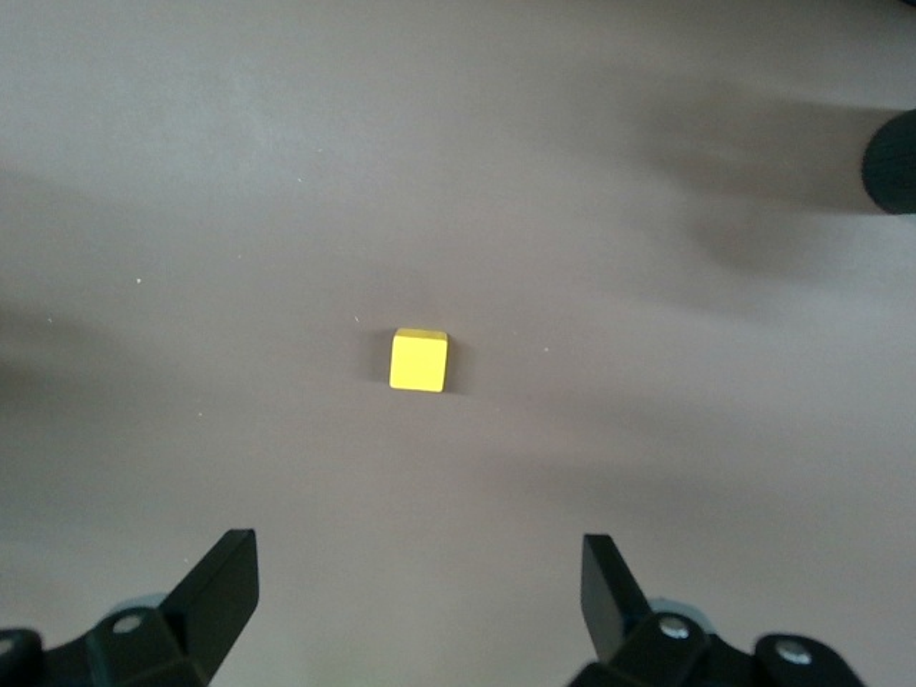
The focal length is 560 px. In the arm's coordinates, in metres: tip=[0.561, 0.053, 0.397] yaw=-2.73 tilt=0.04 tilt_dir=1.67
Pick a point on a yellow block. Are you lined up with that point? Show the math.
Yellow block: pixel (418, 349)
Where the gripper would land: (451, 343)
Gap right in the image ≈ -0.029 m
Gap up in the image ≈ 0.003 m
Image right, in the arm's axes = (cos(yaw), sin(yaw)) = (cos(-2.73), sin(-2.73)) = (-0.916, -0.400)
Image up, in the arm's axes = (-sin(yaw), cos(yaw)) = (0.400, -0.916)
Move = gap right × image right + gap up × image up = -0.029 × (-0.916, -0.400) + 0.003 × (0.400, -0.916) = (0.028, 0.009) m
Target = tip + move = (0.561, 0.053) + (0.028, 0.009) = (0.589, 0.062) m
Distance to move = √(0.028² + 0.009²) = 0.029 m
Lined up (within 0.02 m)? 0.029 ≥ 0.02, so no
